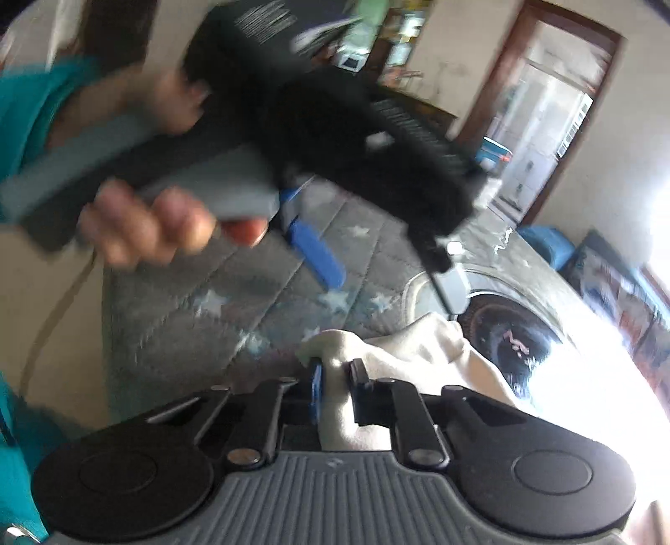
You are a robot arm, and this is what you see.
Question: How far is the spot at pixel (447,107) from me, looking through this camera in centimeters? Answer in JSON.
Answer: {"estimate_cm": 204.3}

Question: What's the distance between the doorway near (545,118) and the cream garment near (419,348) in centimeters? Answer in JSON.
Answer: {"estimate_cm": 440.3}

Question: I'd like the distance from the camera to the doorway near (545,118). I need it in centimeters. Answer in JSON.
Answer: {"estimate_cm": 290.1}

